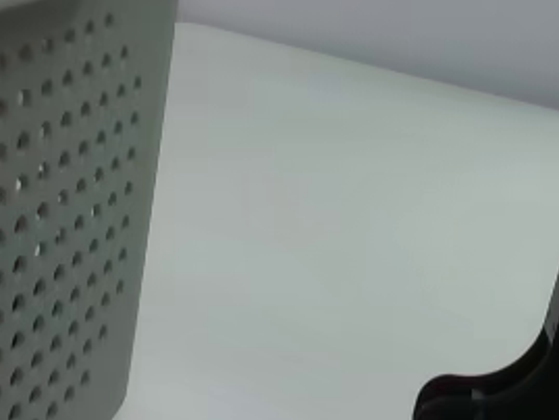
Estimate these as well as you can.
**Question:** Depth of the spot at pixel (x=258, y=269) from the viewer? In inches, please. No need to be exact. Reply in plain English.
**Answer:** The distance from the camera to the spot at pixel (x=258, y=269) is 21 in.

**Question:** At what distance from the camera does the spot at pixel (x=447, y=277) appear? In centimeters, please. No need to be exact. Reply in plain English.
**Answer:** Measured from the camera, the spot at pixel (x=447, y=277) is 55 cm away.

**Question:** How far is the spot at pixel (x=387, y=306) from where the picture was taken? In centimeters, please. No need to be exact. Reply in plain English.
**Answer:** From the viewpoint of this photo, the spot at pixel (x=387, y=306) is 51 cm away.

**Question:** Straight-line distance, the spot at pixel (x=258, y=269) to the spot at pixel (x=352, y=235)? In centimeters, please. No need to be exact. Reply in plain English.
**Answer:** distance from the spot at pixel (x=258, y=269) to the spot at pixel (x=352, y=235) is roughly 6 cm

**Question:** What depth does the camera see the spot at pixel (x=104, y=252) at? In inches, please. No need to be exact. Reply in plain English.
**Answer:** The spot at pixel (x=104, y=252) has a depth from the camera of 14 in.

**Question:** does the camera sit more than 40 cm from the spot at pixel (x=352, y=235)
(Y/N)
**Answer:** Y

